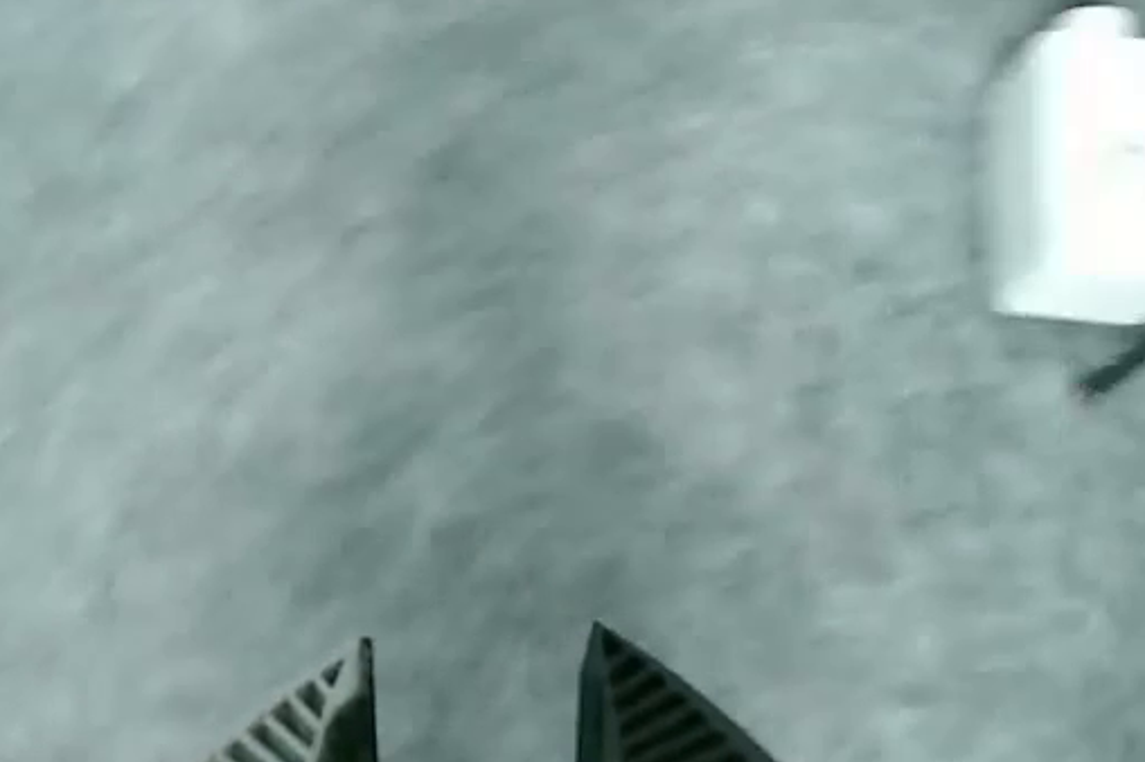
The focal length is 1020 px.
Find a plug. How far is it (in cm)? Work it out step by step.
Pixel: (1094, 158)
Opposite edges: (1094, 7), (1094, 321)
Size in the image = 321 − 7 = 314 px
Actual size ≈ 5.8 cm
Depth = focal length × actual size / size in the image = 1020 × 5.8 / 314 = 18.8 cm
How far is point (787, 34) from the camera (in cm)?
19.7
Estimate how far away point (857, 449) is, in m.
0.19
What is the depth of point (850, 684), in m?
0.18
